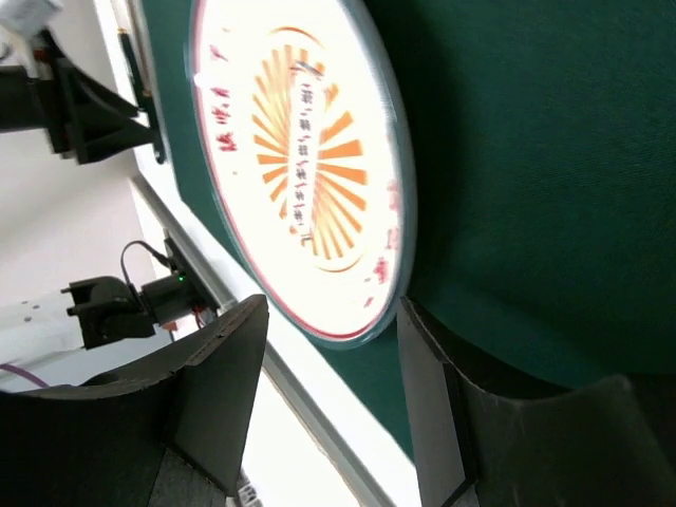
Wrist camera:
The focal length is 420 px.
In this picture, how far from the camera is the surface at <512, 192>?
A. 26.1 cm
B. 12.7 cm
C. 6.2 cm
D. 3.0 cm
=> B.
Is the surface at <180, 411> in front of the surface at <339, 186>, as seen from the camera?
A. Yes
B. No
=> A.
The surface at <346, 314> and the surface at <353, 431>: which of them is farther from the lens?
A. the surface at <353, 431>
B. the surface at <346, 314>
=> A.
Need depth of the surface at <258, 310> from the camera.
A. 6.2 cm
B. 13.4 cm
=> B.
